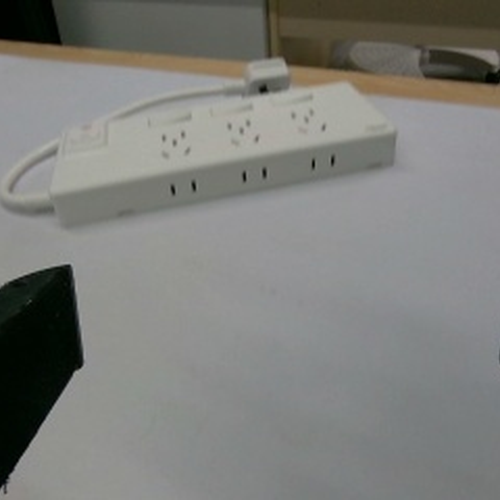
<question>how long the power strip is? Reply in plain English.</question>
<answer>Probably 20.9 centimetres.</answer>
<question>If I'm looking through this camera, how far away is the plug at (267, 73)? Reply in plain English.</question>
<answer>That's 34.7 centimetres.</answer>
